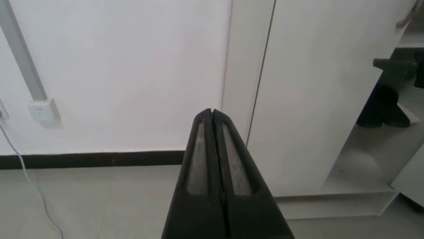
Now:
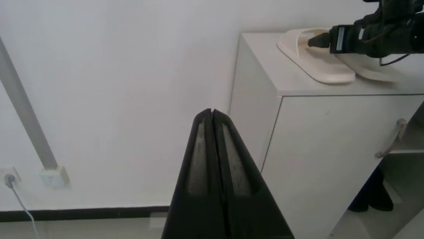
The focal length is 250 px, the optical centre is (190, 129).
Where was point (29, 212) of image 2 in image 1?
[21, 156]
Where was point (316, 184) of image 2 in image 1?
[325, 67]
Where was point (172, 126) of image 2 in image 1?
[168, 47]
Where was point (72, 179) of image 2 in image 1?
[63, 115]
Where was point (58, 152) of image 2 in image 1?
[47, 79]
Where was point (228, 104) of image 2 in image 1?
[226, 18]
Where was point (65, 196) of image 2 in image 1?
[56, 137]
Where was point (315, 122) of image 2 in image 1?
out of view
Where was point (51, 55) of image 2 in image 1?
out of view
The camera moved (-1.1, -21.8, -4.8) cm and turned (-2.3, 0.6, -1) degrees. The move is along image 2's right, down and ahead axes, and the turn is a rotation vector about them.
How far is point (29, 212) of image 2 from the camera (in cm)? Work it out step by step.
In image 1: (21, 156)
Lens distortion: small
Corrected for the turn = (21, 156) rotated by (2.3, -0.6, 1) degrees = (17, 143)
Shift in y = 143 - 212 = -69 px
Pixels from centre = 143 - 129 = 14 px
Depth = (focal length × move down - pixels from centre × move ahead) / shift = (250 × (-21.8) - 14 × (-4.8)) / (-69) = (-5450 - (-67.2)) / (-69) = -5382.8 / (-69) = 78.0 cm
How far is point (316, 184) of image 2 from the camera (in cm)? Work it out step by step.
In image 1: (325, 67)
Lens distortion: small
Corrected for the turn = (325, 67) rotated by (2.3, -0.6, 1) degrees = (324, 59)
Shift in y = 59 - 184 = -125 px
Pixels from centre = 59 - 129 = -70 px
Depth = (focal length × move down - pixels from centre × move ahead) / shift = (250 × (-21.8) - (-70) × (-4.8)) / (-125) = (-5450 - 336) / (-125) = -5786 / (-125) = 46.3 cm
